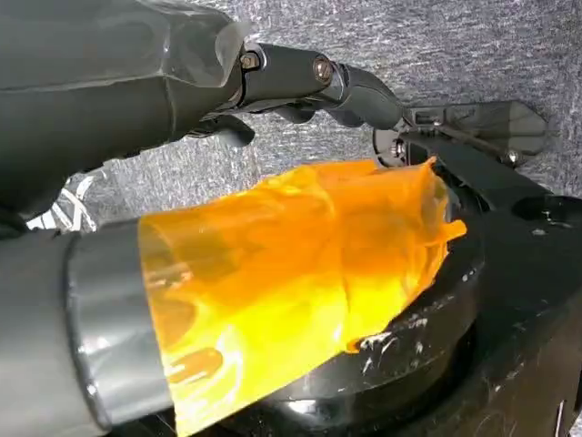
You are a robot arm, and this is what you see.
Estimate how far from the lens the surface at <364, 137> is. 26.2 in
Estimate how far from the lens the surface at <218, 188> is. 34.0 in
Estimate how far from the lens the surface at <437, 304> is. 3.8 in
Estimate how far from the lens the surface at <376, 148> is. 25.4 in
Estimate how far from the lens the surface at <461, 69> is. 21.9 in
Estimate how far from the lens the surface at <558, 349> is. 5.7 in
